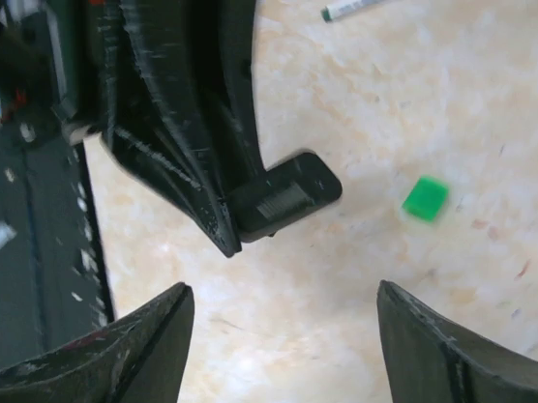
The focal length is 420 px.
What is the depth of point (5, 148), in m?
0.459
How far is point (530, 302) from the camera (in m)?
0.299
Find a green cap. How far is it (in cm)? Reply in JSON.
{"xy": [429, 192], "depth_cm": 33.1}
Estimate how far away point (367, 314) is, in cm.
32.3
